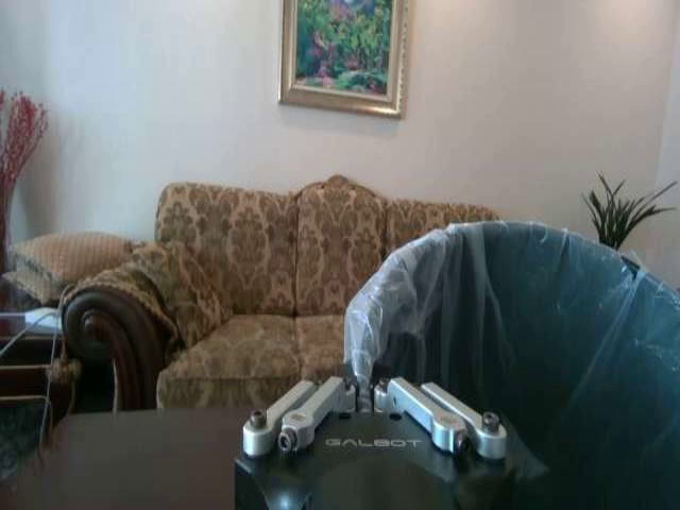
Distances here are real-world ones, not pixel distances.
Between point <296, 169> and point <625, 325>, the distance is 210 centimetres.
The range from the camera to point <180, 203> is 185 centimetres.
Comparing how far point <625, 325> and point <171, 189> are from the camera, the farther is point <171, 189>.
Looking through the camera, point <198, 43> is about 207 centimetres away.
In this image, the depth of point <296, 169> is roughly 226 centimetres.
